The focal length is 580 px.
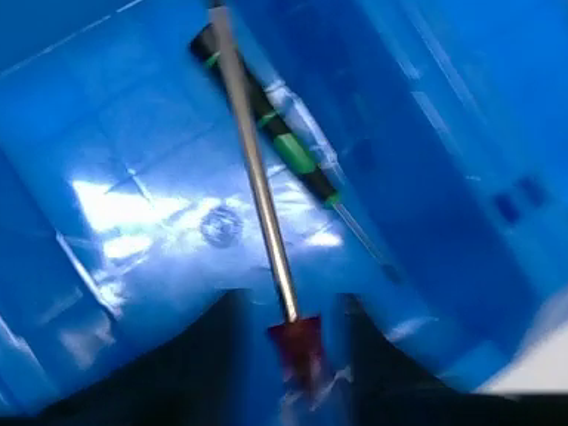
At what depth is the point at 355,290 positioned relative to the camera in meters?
0.266

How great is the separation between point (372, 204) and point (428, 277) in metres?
0.041

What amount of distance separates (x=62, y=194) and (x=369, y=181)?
0.422 feet

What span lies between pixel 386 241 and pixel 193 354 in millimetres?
178

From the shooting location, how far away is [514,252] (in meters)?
0.169

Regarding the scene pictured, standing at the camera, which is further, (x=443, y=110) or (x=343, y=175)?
(x=343, y=175)

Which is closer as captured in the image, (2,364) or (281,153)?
(2,364)

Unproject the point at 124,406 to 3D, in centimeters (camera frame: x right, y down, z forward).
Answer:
(-2.1, 2.5, 7.5)

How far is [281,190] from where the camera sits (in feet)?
0.860

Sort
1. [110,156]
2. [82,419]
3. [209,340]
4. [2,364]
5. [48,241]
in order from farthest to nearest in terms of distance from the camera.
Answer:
[110,156], [48,241], [2,364], [209,340], [82,419]

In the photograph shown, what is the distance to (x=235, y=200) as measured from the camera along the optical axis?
25.8cm

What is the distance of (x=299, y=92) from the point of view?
257 mm

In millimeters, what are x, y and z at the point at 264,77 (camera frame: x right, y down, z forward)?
(-9, -60, 264)

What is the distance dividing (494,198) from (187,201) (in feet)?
0.441

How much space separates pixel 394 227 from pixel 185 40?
0.122 metres

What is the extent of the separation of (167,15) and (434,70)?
137 millimetres

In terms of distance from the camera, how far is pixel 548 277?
6.62 inches

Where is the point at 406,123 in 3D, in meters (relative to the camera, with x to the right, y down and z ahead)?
(0.039, -0.029, 0.186)

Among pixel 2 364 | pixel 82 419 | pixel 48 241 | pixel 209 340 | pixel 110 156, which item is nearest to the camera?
pixel 82 419

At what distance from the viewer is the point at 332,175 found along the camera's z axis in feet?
0.861

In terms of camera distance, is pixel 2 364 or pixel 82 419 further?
pixel 2 364

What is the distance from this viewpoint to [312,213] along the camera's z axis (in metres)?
0.265

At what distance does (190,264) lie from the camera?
10.02 inches
